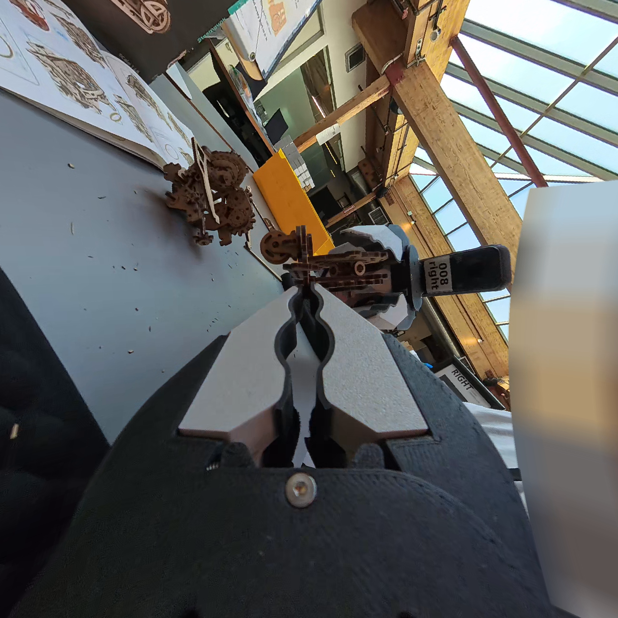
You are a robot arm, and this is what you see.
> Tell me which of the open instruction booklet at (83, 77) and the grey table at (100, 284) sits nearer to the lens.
grey table
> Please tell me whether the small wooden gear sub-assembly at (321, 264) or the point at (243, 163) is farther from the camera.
point at (243, 163)
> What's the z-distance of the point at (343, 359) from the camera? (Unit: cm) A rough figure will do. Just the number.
9
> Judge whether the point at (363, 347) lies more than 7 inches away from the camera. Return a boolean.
false
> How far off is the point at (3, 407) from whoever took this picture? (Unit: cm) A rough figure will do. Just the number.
7
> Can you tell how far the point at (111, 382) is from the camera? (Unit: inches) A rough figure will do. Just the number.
5
